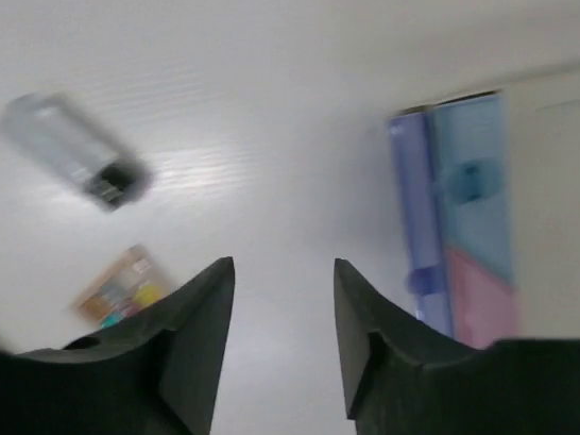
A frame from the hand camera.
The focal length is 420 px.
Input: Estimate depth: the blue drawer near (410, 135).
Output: approximately 30.0 cm
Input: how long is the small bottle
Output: approximately 10.4 cm
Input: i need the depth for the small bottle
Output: approximately 29.7 cm
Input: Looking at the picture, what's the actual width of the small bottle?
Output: approximately 4.8 cm
